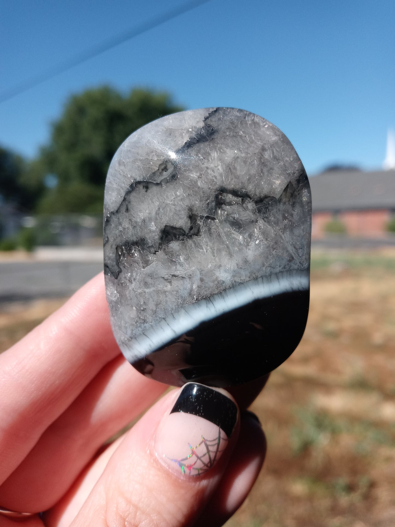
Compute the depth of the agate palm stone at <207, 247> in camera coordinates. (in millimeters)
The camera is 100 millimeters from the agate palm stone at <207, 247>.

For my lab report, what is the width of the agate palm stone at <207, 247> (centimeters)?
About 4.1 centimeters across.

